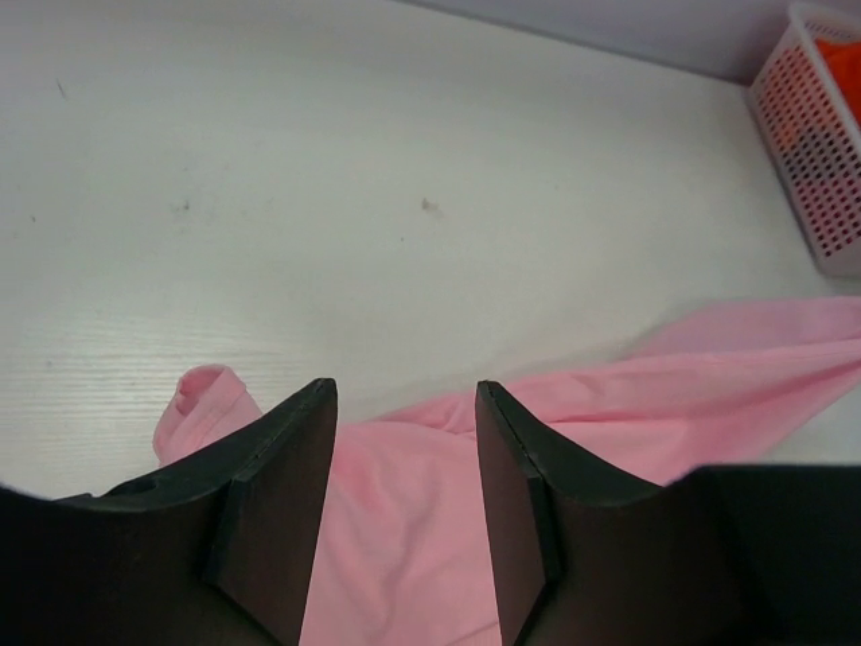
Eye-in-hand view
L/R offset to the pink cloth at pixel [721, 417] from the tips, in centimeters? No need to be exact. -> right 23
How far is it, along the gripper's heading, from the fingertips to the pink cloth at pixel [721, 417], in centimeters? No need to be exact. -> 12
